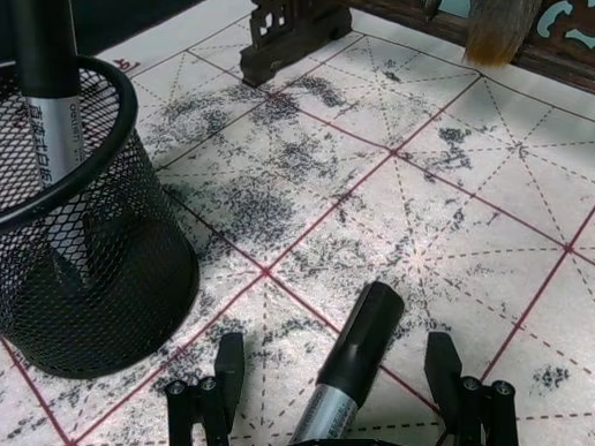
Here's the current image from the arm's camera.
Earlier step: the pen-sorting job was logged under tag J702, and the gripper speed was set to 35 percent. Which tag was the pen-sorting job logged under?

The pen-sorting job was logged under tag J702.

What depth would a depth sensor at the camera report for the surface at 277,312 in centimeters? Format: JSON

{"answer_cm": 20}

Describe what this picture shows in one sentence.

A gripper's two dark fingers are on either side of a black-capped marker above a stained practice sheet with a printed grid, with a black mesh cup holding another marker on the left and a dark wooden stand and a brush at the top.

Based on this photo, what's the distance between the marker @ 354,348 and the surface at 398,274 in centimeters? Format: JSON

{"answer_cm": 5}

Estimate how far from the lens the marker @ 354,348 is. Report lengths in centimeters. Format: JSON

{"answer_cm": 17}

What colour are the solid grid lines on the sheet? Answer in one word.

Red

